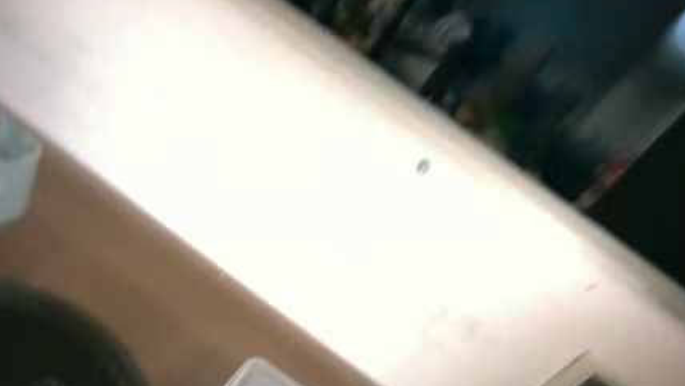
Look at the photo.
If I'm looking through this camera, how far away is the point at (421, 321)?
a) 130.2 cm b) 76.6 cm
b)
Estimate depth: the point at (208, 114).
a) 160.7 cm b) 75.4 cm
b)
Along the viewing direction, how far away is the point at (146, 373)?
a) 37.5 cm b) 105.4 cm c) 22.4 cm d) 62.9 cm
d)
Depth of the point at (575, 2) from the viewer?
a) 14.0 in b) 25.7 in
b)
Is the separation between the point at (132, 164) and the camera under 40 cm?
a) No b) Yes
a)
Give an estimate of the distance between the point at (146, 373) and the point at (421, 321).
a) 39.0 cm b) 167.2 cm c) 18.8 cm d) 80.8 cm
a)
